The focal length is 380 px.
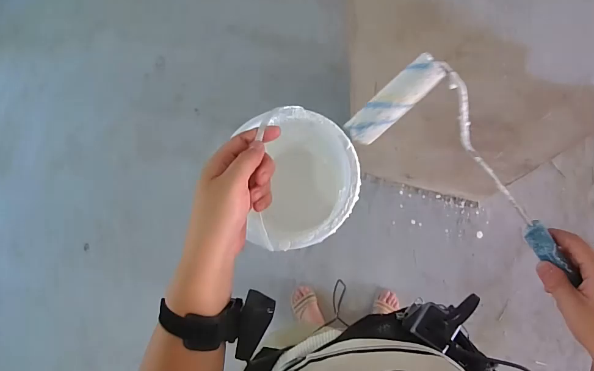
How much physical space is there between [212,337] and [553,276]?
317mm

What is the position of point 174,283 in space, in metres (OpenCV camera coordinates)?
(-0.110, 0.084, 0.313)

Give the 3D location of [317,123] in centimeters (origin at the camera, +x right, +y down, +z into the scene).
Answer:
(2.6, -8.1, 48.1)

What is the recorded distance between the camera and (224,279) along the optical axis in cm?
32.9

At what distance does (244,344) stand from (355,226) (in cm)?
107.6

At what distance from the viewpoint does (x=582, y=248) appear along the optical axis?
26.1cm

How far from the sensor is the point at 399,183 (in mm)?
1353

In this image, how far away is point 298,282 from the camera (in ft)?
4.504

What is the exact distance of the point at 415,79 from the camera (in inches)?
12.24

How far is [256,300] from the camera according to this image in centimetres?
35.0

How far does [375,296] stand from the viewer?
1.308 m

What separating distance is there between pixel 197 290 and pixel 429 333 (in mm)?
273

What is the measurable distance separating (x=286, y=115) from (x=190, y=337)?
0.299 meters

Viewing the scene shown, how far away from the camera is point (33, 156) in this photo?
4.430 ft

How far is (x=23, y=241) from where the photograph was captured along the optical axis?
1.284m

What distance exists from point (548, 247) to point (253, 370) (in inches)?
14.49

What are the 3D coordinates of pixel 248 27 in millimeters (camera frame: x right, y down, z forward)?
(-262, -821, 1824)
